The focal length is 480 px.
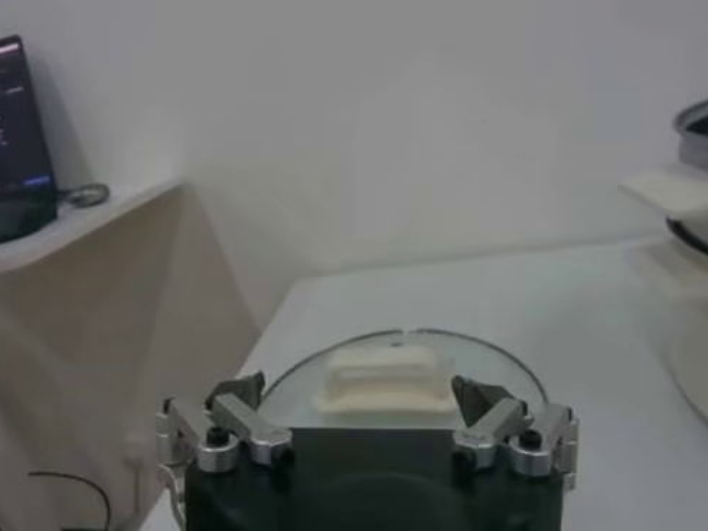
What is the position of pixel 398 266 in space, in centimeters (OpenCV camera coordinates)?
(6.9, 0.1, 75.0)

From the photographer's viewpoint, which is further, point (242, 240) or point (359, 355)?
point (242, 240)

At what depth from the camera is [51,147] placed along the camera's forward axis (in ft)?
2.635

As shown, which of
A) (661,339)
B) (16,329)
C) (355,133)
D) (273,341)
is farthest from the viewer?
(16,329)

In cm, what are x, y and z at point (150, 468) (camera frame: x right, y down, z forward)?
(-45.9, 45.6, 104.7)

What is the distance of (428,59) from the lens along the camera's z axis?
64.2 centimetres

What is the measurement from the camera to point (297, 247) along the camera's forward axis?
2.553 feet

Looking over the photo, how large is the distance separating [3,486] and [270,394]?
2.901 feet

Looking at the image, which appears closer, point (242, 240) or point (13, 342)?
point (242, 240)

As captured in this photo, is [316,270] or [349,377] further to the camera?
[316,270]

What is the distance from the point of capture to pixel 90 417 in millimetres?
1029

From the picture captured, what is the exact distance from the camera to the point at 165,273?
2.791 feet

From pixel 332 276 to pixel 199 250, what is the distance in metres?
0.241

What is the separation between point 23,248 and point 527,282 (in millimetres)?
593

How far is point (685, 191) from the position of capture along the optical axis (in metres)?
0.287

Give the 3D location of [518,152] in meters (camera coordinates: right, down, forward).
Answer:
(0.225, -0.155, 0.660)

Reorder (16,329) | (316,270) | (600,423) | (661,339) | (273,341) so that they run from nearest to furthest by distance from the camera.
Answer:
(600,423) < (661,339) < (273,341) < (316,270) < (16,329)

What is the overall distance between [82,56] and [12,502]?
0.943 metres

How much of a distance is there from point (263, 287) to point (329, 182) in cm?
22.2

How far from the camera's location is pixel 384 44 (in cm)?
64.6

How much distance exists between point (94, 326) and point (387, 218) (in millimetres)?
635

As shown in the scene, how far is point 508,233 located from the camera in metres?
0.699

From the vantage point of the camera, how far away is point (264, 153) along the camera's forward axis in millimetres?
734
